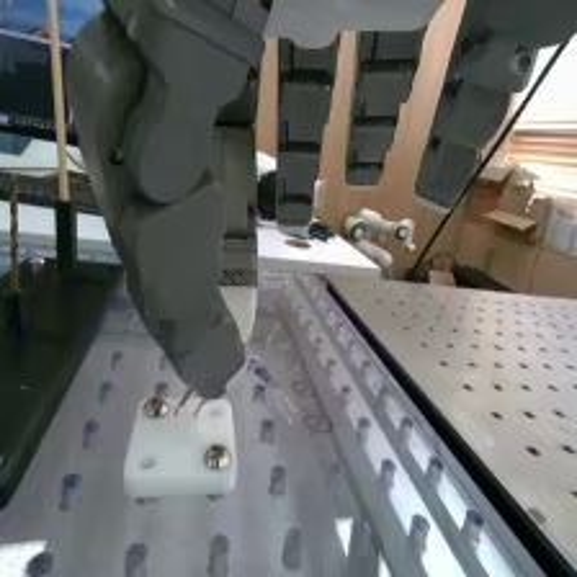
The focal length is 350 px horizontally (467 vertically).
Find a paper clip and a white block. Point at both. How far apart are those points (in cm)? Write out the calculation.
Paper clip: at (184, 403), depth ≈ 15.3 cm
White block: at (168, 482), depth ≈ 12.4 cm
Gap across the image ≈ 1.4 cm
Depth gap = 15.3 - 12.4 = 2.9 cm
Straight-line distance = sqrt(gap across the image^2 + depth gap^2) = sqrt(1.4^2 + 2.9^2) = 3.2 cm
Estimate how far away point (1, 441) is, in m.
0.124
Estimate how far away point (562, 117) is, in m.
2.684
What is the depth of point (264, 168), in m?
1.030
